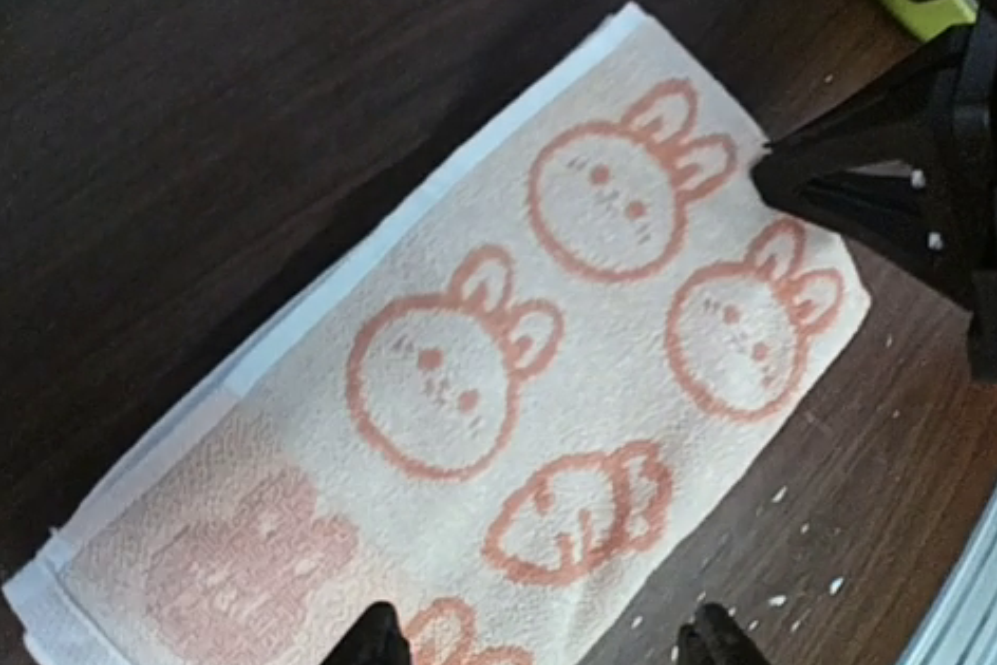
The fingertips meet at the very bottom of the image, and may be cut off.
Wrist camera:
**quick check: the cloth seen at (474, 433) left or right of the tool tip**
It's left for the cloth seen at (474, 433).

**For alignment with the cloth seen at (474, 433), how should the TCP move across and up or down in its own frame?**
You'd move 19 mm to the left and 30 mm down.

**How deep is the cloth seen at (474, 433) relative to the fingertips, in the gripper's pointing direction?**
89 mm in the pointing direction.

